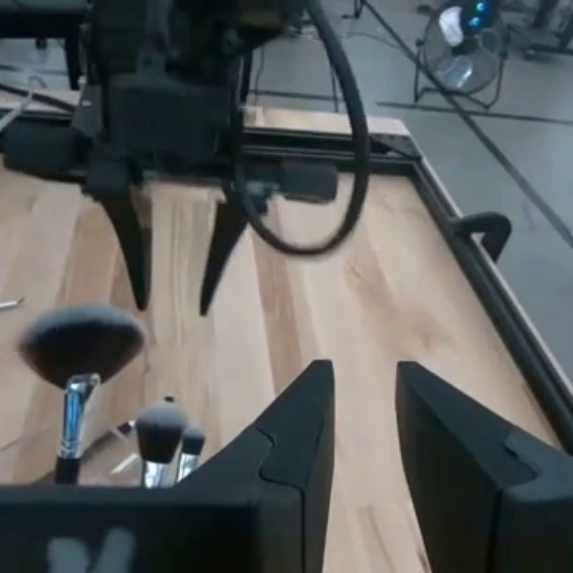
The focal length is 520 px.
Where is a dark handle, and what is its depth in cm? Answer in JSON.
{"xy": [67, 463], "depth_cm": 26.7}
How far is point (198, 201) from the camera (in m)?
0.576
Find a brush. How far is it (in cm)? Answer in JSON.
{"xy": [159, 422], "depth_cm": 24.8}
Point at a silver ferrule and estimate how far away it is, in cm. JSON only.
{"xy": [81, 384], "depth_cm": 26.5}
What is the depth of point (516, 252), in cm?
218.0
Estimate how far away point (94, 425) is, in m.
0.359
